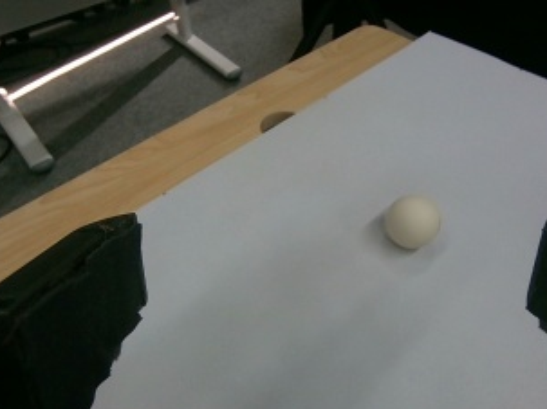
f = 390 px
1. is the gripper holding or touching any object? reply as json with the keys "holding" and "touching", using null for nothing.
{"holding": null, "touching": null}
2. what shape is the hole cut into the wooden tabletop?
it looks round, though it's partly covered by the white sheet.
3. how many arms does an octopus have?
eight arms
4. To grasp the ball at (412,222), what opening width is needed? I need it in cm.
About 4.3 cm
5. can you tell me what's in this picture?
a small off-white ball sits on a white sheet on a wooden table, with dark gripper fingers at the edges and a grey floor behind.
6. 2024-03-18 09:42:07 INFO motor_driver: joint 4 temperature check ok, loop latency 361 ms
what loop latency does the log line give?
361 ms
